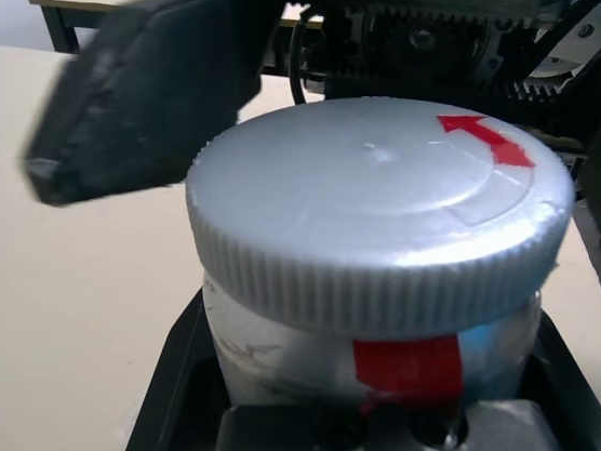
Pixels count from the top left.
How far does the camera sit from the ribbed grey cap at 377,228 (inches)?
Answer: 2.3
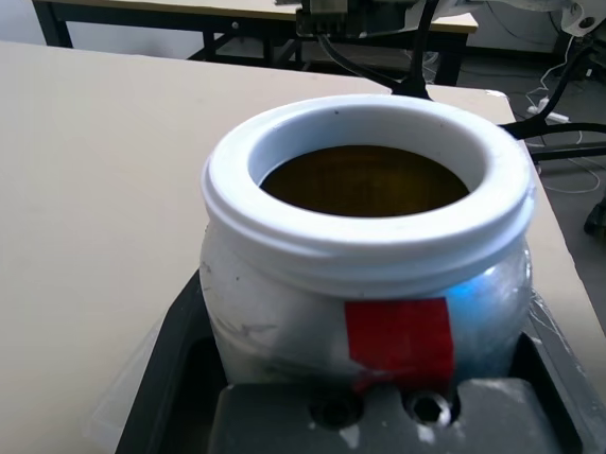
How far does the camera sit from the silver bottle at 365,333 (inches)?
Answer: 2.5
